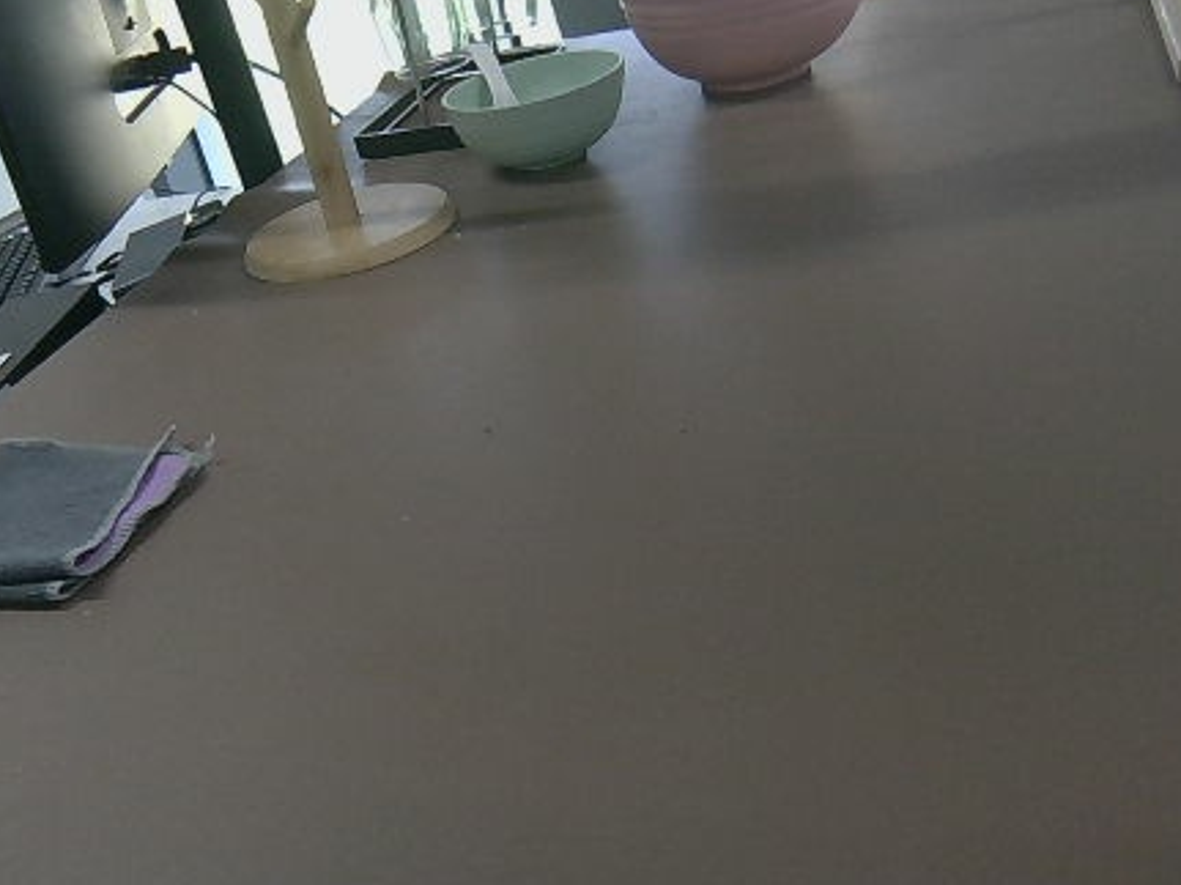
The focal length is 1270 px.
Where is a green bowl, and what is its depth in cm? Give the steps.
Location: (543, 141)
Opposite edges: (457, 129), (621, 96)
Size in the image = √((621 − 457)² + (129 − 96)²) = 167 px
True size ≈ 11.7 cm
Distance from the camera = focal length × true size / size in the image = 1270 × 11.7 / 167 = 89.0 cm
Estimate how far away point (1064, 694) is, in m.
0.371
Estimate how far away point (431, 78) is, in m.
1.156
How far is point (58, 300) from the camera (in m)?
1.038
